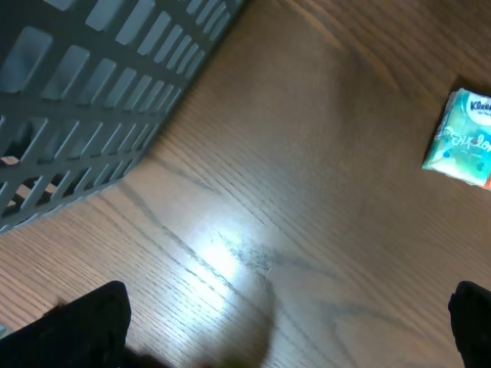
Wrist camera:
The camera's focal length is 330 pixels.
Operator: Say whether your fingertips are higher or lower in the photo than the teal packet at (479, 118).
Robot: Lower.
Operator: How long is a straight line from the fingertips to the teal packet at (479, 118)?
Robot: 26.4cm.
